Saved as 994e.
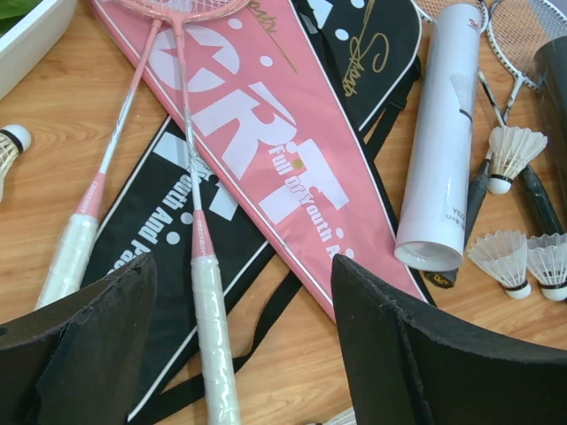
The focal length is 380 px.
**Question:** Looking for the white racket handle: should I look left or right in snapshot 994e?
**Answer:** left

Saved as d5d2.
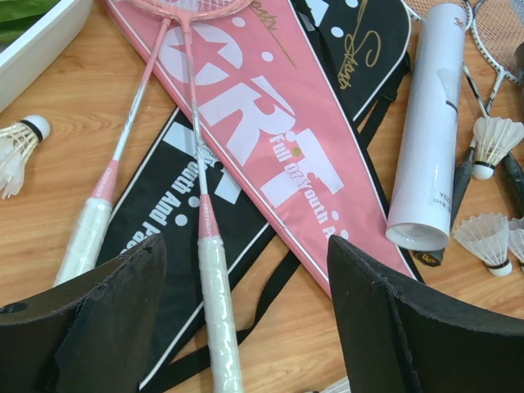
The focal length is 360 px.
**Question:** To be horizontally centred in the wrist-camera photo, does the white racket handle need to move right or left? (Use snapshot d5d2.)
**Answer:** right

